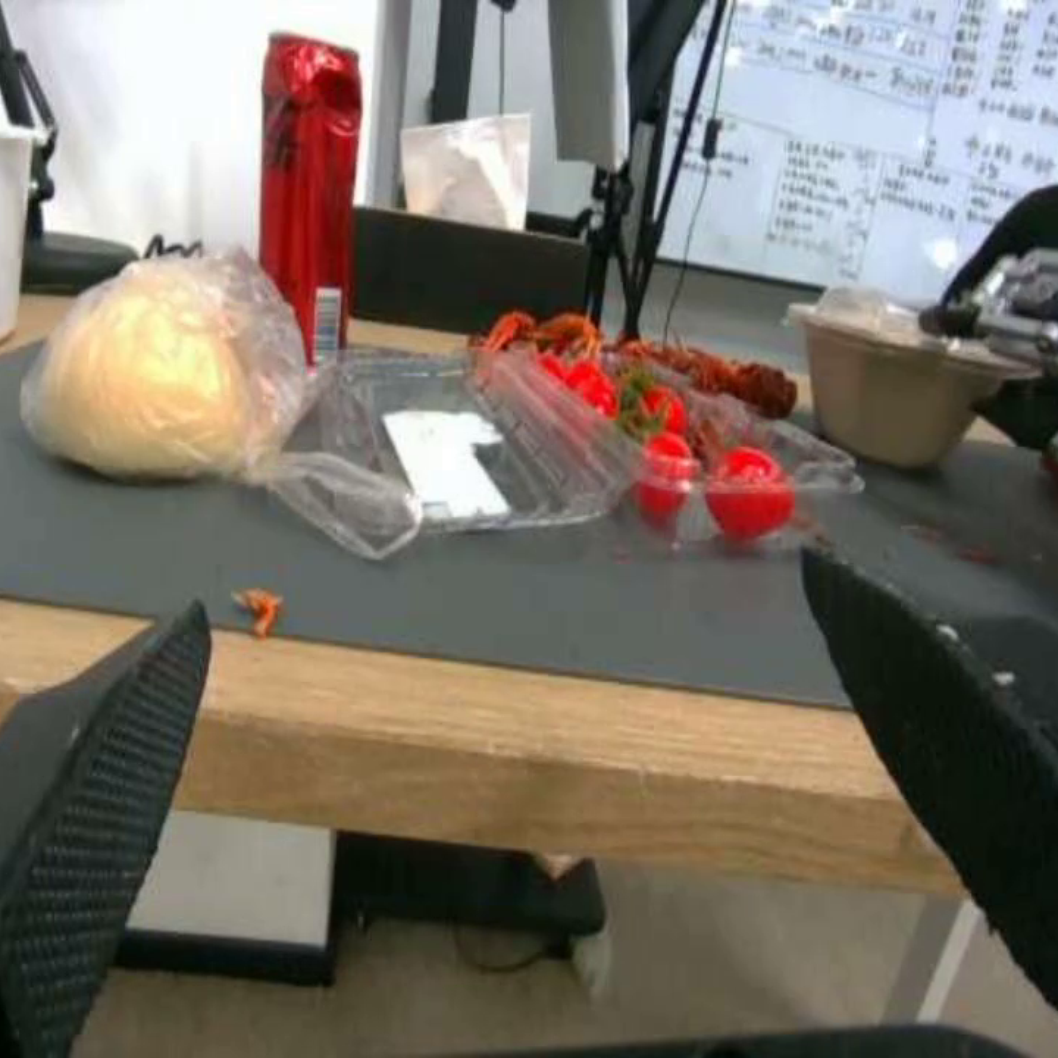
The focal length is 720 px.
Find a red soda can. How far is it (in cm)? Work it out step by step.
Position in the image: (312, 97)
Edge pixels: (260, 198), (351, 201)
Apparent span = sqrt((351 - 260)^2 + (201 - 198)^2) = 91 px
Physical span: about 5.2 cm
Depth = focal length * physical span / apparent span = 720 * 5.2 / 91 = 41.1 cm
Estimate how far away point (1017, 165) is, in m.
2.388
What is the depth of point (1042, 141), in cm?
236.9
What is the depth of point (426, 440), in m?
0.338
